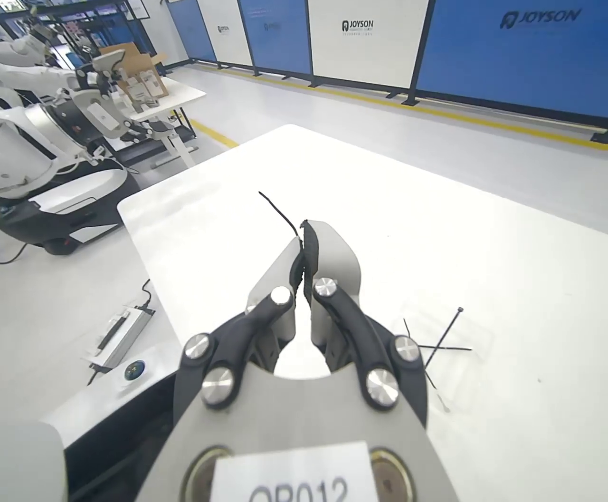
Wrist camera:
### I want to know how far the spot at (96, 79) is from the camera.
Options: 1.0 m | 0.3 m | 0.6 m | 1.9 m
0.3 m

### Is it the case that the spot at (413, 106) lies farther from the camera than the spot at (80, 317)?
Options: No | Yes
Yes

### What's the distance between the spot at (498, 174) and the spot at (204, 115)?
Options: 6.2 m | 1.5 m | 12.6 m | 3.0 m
3.0 m

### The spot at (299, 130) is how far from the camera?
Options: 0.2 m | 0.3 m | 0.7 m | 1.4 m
0.7 m

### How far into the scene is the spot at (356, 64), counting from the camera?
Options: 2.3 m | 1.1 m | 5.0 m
2.3 m

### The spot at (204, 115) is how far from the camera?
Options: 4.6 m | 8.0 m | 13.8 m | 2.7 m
2.7 m

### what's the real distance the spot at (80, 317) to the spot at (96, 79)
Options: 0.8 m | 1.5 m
1.5 m

